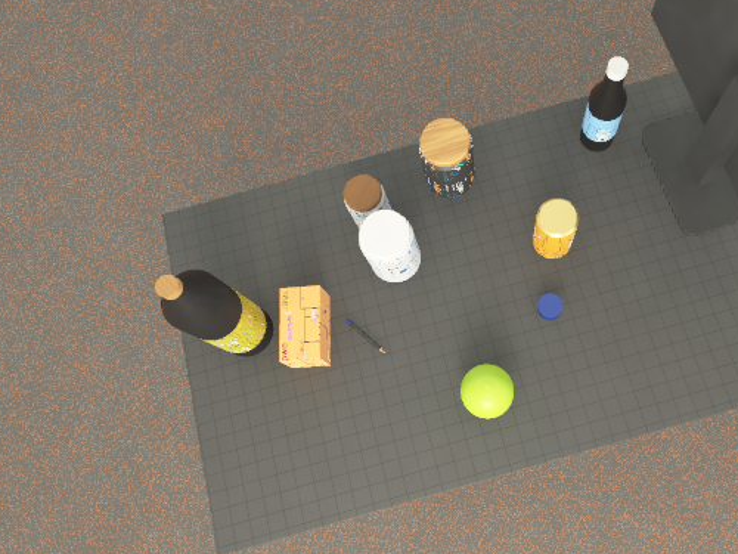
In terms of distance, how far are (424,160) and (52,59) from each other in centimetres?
164.7

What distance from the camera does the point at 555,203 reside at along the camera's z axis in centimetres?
107.3

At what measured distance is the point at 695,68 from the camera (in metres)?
1.076

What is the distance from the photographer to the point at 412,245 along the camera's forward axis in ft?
3.627

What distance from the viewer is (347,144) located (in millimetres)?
2044

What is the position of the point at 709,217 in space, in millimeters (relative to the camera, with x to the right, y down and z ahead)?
(578, -100, 1134)

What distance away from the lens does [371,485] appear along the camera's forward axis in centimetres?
113.0

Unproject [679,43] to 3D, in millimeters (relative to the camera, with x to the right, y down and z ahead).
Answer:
(514, -386, 1105)

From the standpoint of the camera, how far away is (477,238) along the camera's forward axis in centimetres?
120.7

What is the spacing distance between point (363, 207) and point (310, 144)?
988 millimetres

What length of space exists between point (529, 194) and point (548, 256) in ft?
0.407

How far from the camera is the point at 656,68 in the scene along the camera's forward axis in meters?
1.942

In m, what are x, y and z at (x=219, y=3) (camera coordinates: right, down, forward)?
(-0.460, -0.853, 2.248)

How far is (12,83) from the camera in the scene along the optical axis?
229.1 cm

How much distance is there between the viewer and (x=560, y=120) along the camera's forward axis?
4.061 ft
